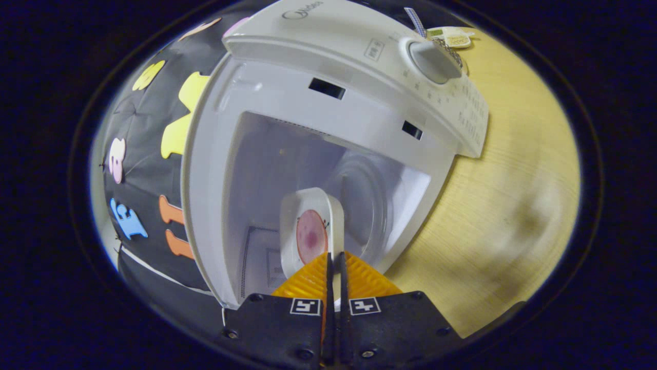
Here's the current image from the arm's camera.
From the camera's point of view, which is nearer: the point at x=451, y=237 or the microwave oven seen at x=329, y=128? the microwave oven seen at x=329, y=128
Would the food plate seen at x=311, y=233 be more than 0.4m from the camera in this shot? nope
What's the as-the-crow-flies distance from the food plate seen at x=311, y=233 to the microwave oven seen at x=329, y=128? Roughly is fine. 0.13m
How far away does the point at x=359, y=225 sit from the point where this was shot? Roughly is fine. 0.25m
Can you tell me whether the point at x=447, y=150 or the point at x=253, y=297 is closer to the camera? the point at x=253, y=297
Say which is more distant from the camera: the point at x=441, y=285 or the point at x=391, y=108. the point at x=441, y=285
